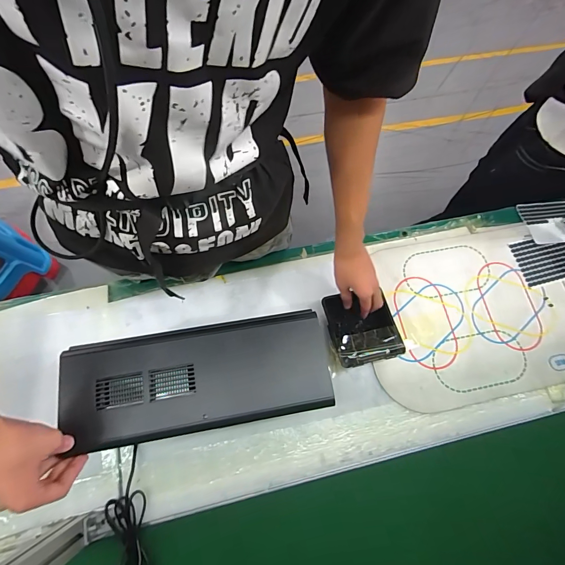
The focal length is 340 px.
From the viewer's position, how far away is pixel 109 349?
1.550 feet

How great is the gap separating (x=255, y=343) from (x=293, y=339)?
53 mm

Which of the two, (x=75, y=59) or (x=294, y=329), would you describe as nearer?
(x=75, y=59)

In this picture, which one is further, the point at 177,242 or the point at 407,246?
the point at 407,246

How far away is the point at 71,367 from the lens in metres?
0.46

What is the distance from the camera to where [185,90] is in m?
0.23

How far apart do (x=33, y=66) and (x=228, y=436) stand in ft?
1.87

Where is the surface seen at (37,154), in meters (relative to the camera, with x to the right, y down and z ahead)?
(-0.189, -0.099, 0.266)

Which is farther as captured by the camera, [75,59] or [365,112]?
[365,112]

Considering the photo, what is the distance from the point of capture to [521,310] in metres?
0.72

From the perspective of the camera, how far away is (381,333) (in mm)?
640

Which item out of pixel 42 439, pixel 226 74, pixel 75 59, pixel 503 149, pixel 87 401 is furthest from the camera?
pixel 503 149

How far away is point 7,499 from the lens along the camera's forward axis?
1.099 feet

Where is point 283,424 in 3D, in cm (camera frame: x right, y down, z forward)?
(0.2, 25.6, 62.1)

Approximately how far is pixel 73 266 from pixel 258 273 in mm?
1120

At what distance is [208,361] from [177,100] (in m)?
0.33

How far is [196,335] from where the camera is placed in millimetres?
475

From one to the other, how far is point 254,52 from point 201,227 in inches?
7.94

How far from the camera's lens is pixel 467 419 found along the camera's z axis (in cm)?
63.4

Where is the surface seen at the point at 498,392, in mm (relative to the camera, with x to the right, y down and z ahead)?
(412, 210, 657)

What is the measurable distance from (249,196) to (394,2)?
21.7 cm

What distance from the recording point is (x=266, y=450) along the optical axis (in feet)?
1.98

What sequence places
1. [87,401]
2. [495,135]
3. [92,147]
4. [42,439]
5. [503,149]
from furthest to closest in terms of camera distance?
[495,135] → [503,149] → [87,401] → [42,439] → [92,147]
